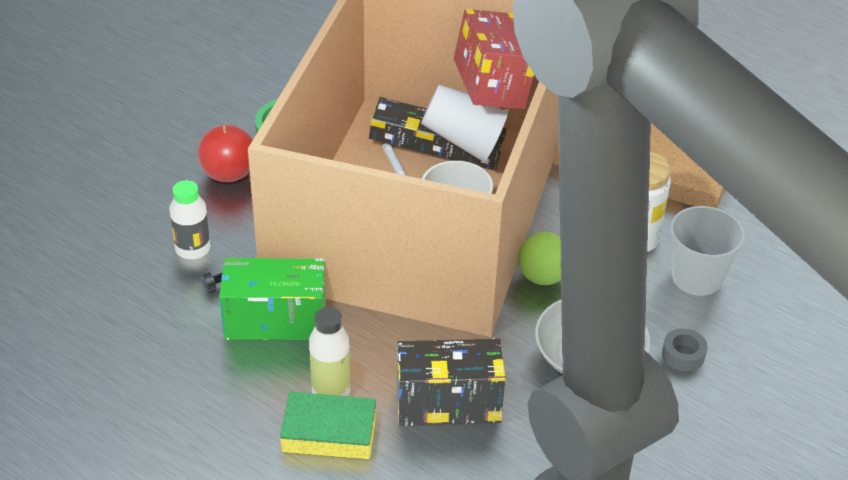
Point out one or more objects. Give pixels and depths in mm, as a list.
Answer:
- cup (704, 239): 1769 mm
- sponge (328, 425): 1547 mm

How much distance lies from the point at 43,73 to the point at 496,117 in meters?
0.700

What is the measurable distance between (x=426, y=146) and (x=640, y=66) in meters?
0.875

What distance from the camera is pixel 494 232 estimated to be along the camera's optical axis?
1570mm

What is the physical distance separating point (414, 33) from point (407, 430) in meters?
0.595

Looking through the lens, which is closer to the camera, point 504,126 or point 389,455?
point 389,455

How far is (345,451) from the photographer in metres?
1.544

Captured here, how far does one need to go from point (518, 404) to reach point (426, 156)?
1.475 ft

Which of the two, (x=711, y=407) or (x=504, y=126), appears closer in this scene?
(x=711, y=407)

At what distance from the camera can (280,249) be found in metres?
1.692

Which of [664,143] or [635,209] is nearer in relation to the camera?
[635,209]

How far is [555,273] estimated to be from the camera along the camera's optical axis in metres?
1.716

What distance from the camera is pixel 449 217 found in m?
1.574

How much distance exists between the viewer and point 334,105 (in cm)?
186.5

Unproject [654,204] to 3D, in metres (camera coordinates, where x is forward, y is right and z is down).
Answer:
(1.735, 0.287, -0.044)

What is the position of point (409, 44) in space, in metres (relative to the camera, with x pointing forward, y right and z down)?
(1.922, -0.020, -0.270)

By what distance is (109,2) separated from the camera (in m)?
2.182

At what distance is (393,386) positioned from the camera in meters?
1.629
